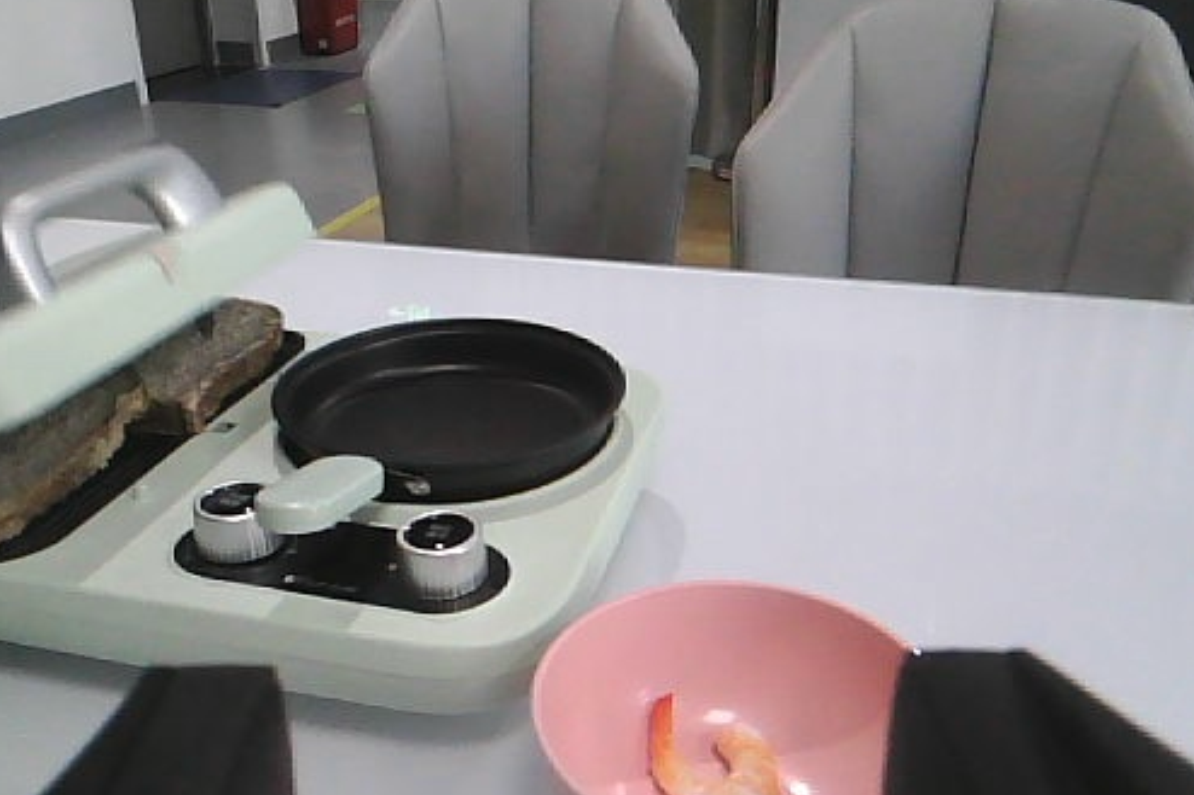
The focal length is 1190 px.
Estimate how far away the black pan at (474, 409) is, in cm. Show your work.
True size ≈ 15.5 cm
Opposite edges: (274, 410), (615, 410)
Apparent size = 615 − 274 = 341 px
Distance from the camera = focal length × true size / apparent size = 1190 × 15.5 / 341 = 54.1 cm
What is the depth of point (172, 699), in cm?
9.5
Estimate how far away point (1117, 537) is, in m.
0.575
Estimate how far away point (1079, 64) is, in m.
1.231
